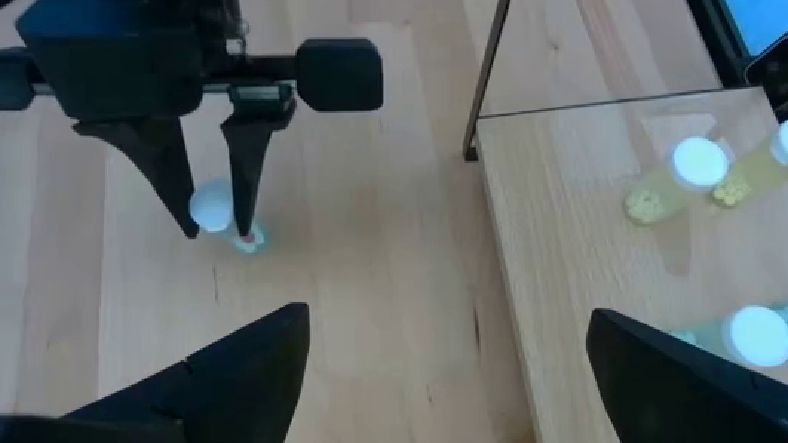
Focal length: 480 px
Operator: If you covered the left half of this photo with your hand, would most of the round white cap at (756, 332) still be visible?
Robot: Yes.
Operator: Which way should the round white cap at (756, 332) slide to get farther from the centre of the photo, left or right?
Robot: Right.
